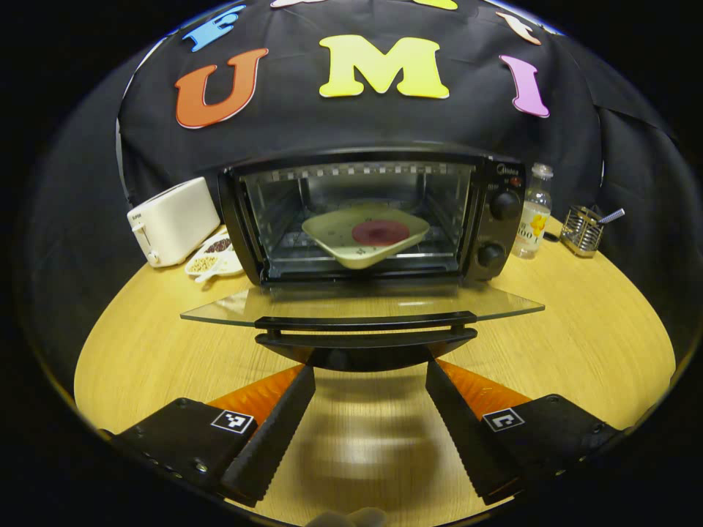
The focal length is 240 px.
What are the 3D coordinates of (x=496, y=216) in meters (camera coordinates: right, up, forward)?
(0.147, 0.057, 0.202)

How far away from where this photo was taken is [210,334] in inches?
9.46

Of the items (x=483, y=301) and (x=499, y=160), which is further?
(x=483, y=301)

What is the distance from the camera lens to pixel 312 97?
17.03 inches

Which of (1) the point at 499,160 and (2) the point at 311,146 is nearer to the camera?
(1) the point at 499,160

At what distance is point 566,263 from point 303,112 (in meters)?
0.678

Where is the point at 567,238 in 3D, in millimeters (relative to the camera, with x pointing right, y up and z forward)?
(439, 64, 325)

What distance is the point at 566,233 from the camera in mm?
329

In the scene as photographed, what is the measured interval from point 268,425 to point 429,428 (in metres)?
0.136

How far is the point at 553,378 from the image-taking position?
0.139 meters

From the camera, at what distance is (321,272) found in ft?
0.912

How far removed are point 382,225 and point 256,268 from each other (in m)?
0.174

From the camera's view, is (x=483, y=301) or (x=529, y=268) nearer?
(x=483, y=301)

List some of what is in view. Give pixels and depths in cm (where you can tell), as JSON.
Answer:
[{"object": "clear bottle", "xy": [535, 211]}, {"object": "black electric oven", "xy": [499, 230], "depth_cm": 21.3}, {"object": "round wooden table", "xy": [587, 344]}, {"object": "metal wire holder", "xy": [583, 228]}, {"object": "pale plate", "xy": [337, 238], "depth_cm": 28.9}, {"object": "white toaster", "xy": [171, 210]}]

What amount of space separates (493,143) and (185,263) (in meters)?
0.807

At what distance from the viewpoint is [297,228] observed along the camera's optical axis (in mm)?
347

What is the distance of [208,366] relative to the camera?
0.653 feet

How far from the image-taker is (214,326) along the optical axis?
25.2 cm
